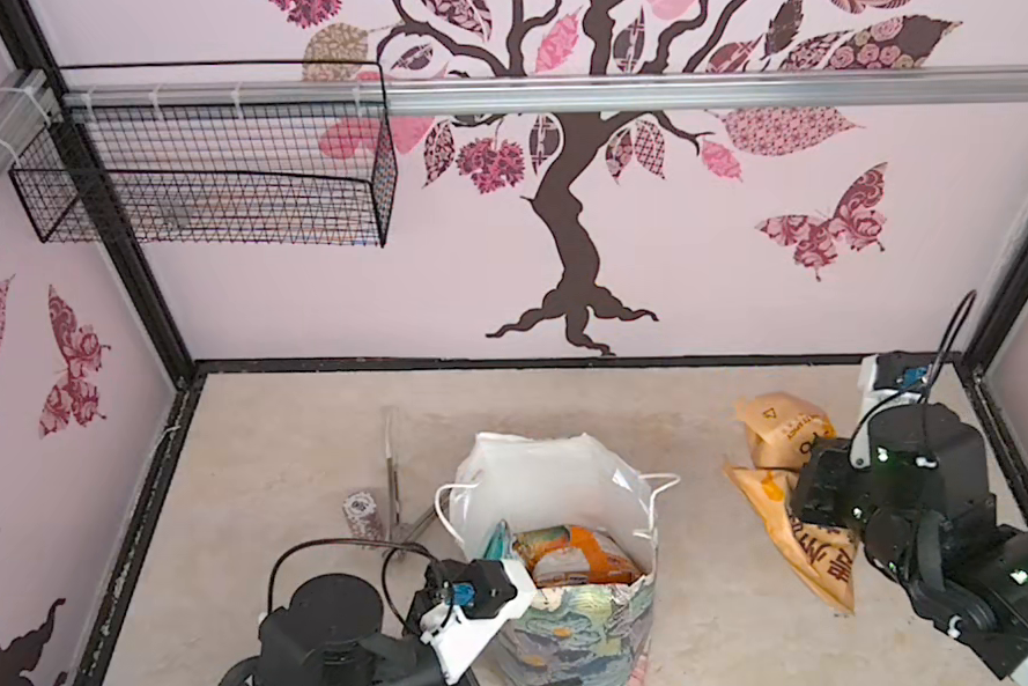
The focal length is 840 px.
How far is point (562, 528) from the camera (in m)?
0.971
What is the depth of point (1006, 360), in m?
1.222
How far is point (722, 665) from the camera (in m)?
0.936
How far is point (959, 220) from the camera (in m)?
1.128
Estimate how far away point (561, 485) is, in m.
0.903
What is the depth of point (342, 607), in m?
0.520
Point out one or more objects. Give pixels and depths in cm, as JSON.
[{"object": "metal tongs", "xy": [391, 471], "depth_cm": 109.4}]
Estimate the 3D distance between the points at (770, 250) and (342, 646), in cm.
86.6
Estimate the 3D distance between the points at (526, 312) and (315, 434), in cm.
34.9
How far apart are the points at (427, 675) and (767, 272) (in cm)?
81.3
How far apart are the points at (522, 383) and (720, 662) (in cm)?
49.9
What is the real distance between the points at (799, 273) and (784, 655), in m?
0.538
